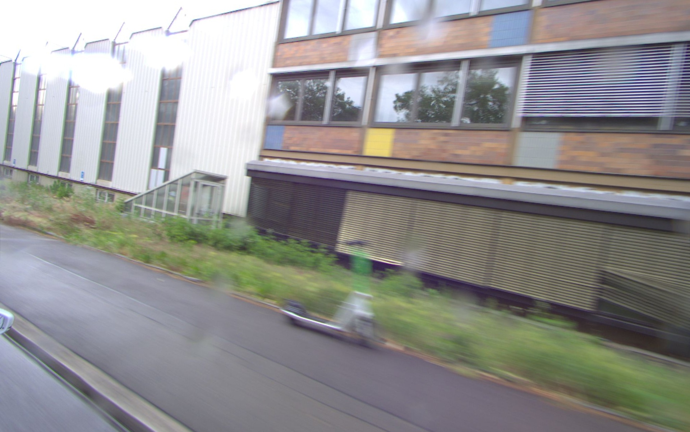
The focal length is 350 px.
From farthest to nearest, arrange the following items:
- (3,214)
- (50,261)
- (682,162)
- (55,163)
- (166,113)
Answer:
1. (55,163)
2. (166,113)
3. (3,214)
4. (682,162)
5. (50,261)

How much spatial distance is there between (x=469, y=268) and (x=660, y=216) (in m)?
4.34

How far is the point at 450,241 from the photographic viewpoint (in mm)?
10405

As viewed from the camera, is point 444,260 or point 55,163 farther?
point 55,163

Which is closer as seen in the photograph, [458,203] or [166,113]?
[458,203]

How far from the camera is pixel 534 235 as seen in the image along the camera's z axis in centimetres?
926

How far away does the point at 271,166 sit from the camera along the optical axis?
13994 mm

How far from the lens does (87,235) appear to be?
8.13 metres

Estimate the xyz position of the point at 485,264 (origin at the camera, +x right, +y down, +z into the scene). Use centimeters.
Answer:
(385, 103, 986)

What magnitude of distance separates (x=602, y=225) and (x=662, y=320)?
2.33 meters

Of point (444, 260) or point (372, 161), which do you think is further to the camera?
point (372, 161)

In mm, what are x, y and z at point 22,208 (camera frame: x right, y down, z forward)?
(-9665, -488, 10562)

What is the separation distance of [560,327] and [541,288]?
118 centimetres

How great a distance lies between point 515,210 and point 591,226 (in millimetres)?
1744

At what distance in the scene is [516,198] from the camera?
30.8ft

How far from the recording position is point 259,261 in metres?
8.33

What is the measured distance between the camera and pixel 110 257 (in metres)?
7.22

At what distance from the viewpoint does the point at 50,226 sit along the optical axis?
938 centimetres

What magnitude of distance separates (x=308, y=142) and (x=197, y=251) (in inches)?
266

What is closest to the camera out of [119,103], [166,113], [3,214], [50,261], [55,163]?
[50,261]

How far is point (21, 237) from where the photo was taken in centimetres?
832

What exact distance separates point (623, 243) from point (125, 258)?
1106 centimetres

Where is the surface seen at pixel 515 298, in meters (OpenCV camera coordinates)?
(4.52, 1.88, 9.51)
